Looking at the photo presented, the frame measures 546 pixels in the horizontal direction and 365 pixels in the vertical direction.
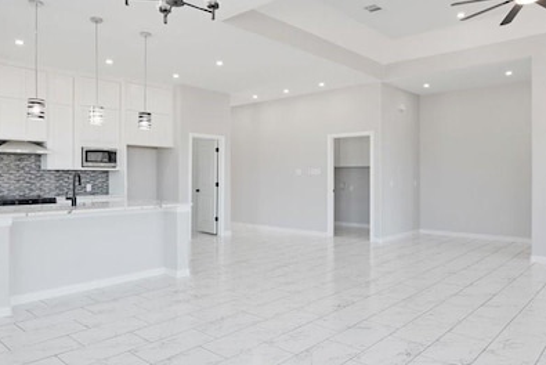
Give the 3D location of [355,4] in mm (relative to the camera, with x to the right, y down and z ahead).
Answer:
(1113, -2384, 5574)

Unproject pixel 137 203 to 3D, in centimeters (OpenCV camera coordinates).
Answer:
(-156, 24, 495)

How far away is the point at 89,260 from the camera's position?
4.69 meters

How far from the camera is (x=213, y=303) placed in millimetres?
4219

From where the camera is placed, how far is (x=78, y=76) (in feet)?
22.3

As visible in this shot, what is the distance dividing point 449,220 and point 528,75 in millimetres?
3062

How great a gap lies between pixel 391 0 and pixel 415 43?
1.82 m

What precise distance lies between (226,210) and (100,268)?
3929mm

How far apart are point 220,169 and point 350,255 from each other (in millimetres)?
3245

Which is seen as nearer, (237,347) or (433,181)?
(237,347)

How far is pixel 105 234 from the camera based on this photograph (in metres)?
4.82

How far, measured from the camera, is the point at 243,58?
609cm

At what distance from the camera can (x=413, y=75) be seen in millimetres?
7207

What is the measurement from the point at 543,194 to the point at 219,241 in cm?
531

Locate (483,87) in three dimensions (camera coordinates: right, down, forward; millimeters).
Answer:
(4007, -1812, 7971)

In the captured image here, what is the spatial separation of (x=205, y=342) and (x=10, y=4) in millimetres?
3763

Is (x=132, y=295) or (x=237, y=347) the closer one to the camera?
(x=237, y=347)

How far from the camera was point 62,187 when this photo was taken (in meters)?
7.08

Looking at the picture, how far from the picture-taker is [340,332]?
346cm

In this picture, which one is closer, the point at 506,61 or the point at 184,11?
the point at 184,11

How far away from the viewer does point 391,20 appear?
6177 mm

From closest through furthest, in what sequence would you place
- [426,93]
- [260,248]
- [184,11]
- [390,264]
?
[184,11] → [390,264] → [260,248] → [426,93]

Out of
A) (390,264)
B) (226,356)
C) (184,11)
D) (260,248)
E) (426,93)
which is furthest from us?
(426,93)
